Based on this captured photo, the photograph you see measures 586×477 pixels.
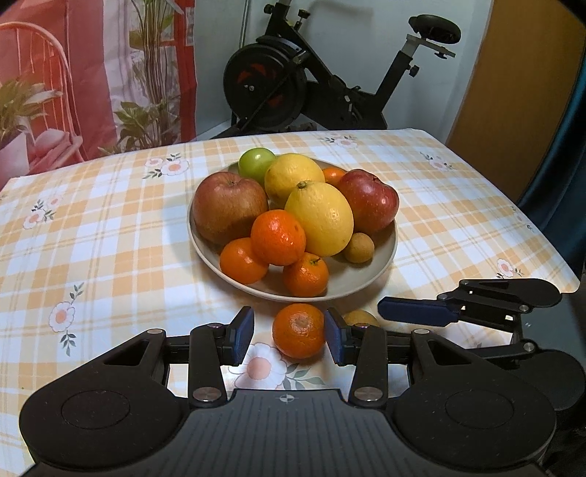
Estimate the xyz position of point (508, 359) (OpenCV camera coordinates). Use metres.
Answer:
(0.117, 0.058, 0.100)

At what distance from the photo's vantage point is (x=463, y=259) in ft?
0.872

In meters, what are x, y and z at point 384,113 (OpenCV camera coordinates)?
(0.510, -0.704, 1.251)

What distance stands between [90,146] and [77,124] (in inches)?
3.09

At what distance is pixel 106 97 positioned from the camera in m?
0.498

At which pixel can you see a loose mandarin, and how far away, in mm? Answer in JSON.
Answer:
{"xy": [299, 330], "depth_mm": 169}

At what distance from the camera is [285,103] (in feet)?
3.870

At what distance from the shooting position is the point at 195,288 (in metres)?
0.214

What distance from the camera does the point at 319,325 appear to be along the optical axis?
17.3 cm

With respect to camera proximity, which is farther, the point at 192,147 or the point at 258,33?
the point at 258,33

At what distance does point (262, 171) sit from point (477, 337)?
0.867ft

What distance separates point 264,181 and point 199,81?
1.287 meters

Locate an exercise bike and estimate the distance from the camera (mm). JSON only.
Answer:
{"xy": [293, 81], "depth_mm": 1076}

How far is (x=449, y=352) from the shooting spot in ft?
0.248

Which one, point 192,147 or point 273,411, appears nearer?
point 273,411

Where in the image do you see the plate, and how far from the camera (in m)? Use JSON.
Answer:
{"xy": [366, 283], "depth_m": 0.199}

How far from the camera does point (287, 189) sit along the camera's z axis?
9.22 inches

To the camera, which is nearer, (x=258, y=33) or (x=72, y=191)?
(x=72, y=191)

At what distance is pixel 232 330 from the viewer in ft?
0.365

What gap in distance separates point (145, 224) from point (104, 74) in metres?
0.533
